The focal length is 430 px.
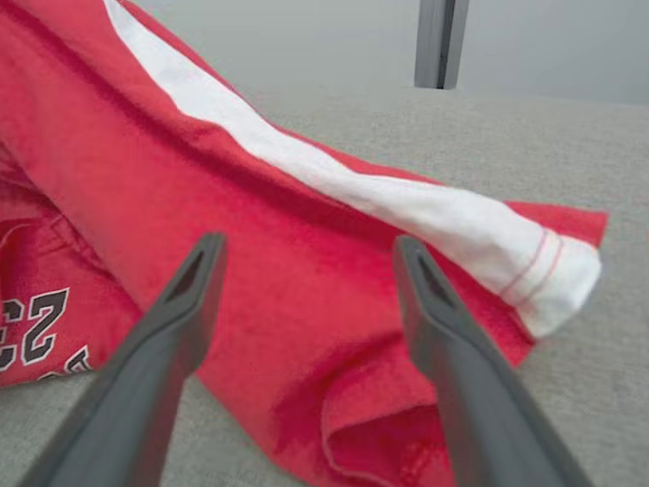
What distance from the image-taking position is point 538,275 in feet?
0.42

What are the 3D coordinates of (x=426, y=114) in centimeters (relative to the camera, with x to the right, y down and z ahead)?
(7.7, -9.8, 31.7)

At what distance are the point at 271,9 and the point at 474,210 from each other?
630 millimetres

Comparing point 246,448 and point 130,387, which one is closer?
point 130,387

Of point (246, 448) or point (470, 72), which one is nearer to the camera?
point (246, 448)

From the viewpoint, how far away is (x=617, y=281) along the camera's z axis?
0.18m

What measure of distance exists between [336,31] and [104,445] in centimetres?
67.5

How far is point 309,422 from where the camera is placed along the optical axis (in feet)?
0.46

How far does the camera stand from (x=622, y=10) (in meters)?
0.50

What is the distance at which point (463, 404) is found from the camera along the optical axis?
0.07 meters

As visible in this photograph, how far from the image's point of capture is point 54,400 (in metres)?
0.16

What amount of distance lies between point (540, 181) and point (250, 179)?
0.17 meters

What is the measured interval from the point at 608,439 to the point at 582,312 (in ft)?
0.17

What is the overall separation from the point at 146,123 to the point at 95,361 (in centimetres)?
9.8

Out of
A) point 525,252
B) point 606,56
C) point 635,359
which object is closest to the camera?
point 525,252

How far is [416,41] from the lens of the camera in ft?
1.99

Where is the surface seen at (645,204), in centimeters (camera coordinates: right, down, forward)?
(16.7, -2.1, 22.0)

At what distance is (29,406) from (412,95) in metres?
0.33

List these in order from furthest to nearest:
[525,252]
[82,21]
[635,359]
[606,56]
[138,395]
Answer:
[606,56] > [82,21] > [635,359] > [525,252] > [138,395]

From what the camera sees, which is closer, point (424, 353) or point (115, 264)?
point (424, 353)

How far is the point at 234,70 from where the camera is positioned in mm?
728

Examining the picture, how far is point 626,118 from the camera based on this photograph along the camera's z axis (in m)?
0.31

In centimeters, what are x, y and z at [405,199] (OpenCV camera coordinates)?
(2.8, -1.6, 14.5)
